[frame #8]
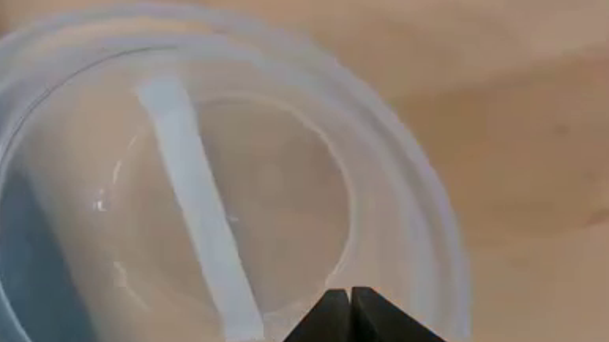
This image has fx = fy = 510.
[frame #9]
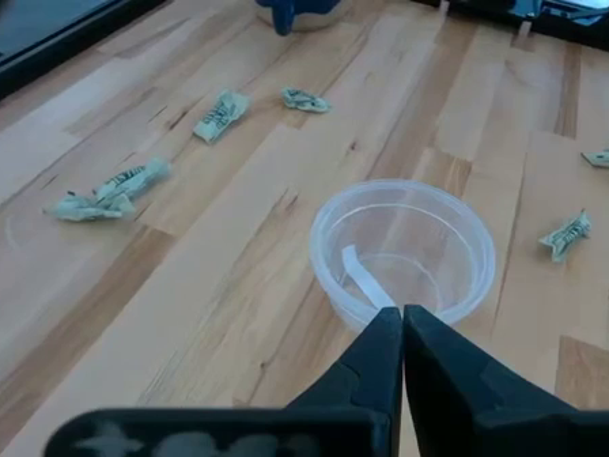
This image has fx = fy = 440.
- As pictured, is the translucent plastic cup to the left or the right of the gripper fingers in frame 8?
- Left.
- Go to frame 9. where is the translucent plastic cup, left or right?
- Right.
